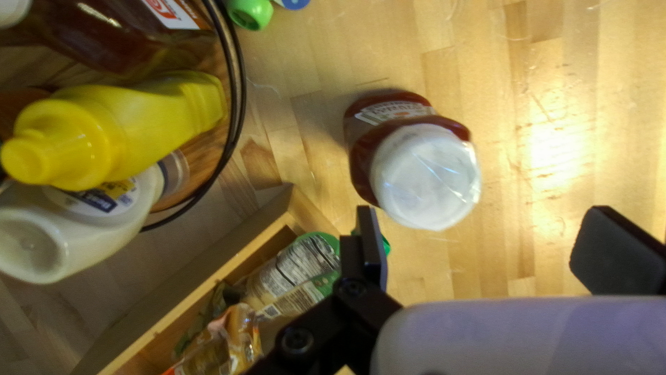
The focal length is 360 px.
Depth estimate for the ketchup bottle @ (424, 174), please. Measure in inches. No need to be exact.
Approx. 7 in.

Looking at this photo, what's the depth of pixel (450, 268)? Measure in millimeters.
Approx. 371 mm.

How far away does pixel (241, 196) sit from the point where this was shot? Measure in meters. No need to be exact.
Approx. 0.34 m.

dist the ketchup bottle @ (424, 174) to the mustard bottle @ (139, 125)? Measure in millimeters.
Approx. 138 mm.

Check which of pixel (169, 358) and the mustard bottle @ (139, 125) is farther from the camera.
Pixel (169, 358).

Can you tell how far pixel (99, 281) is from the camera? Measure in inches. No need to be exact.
Approx. 15 in.

